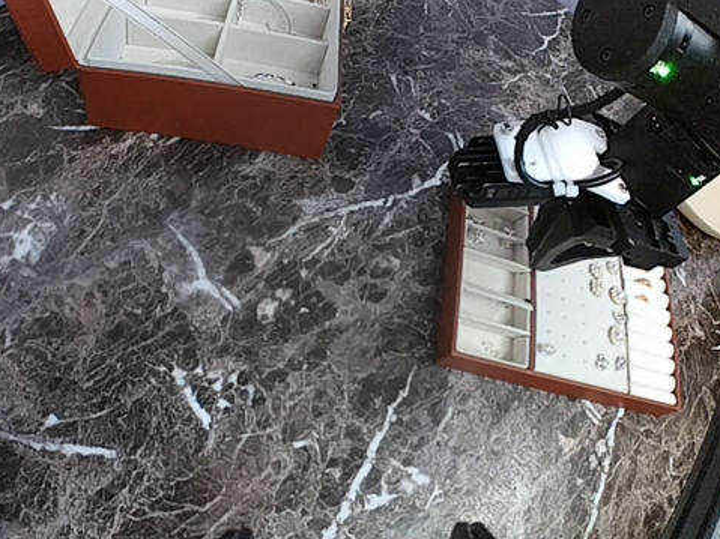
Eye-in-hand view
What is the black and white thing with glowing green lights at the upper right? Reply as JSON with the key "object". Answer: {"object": "robot arm with a gripper"}
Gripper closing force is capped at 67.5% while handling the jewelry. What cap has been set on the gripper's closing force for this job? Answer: 67.5%
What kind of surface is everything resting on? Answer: A dark, marble-patterned surface with white veins.
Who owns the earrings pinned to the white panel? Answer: Can't tell from the photo.
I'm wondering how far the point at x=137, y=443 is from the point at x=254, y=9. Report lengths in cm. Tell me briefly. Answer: The distance from the point at x=254, y=9 to the point at x=137, y=443 is 34.4 cm.
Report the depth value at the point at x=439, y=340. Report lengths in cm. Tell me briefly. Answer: The camera is separated from the point at x=439, y=340 by 32.8 cm.
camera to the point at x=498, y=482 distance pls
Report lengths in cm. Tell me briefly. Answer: In this image, the depth of the point at x=498, y=482 is roughly 30.1 cm.
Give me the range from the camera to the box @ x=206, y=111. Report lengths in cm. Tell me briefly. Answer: The distance from the camera to the box @ x=206, y=111 is 32.0 cm.
